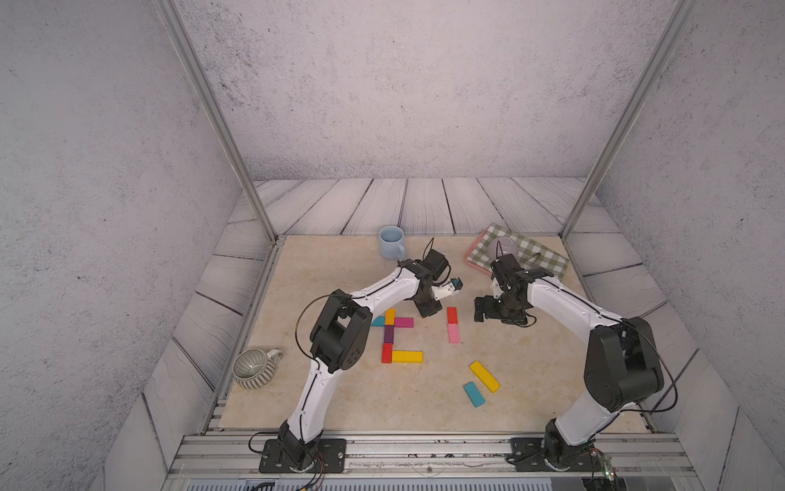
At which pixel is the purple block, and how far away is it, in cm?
(389, 329), 96.2 cm
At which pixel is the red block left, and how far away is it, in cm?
(386, 348), 93.7 cm
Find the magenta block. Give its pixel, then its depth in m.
(400, 322), 0.984 m
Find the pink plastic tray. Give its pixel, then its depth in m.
(478, 241), 1.207 m
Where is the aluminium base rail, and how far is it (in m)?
(367, 455), 0.759 m
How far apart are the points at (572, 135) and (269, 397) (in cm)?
118.1
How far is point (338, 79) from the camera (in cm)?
84.5
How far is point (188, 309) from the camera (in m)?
0.782
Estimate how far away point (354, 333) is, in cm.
73.9
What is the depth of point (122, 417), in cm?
60.4
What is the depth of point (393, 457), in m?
0.757
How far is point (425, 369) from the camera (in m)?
0.890
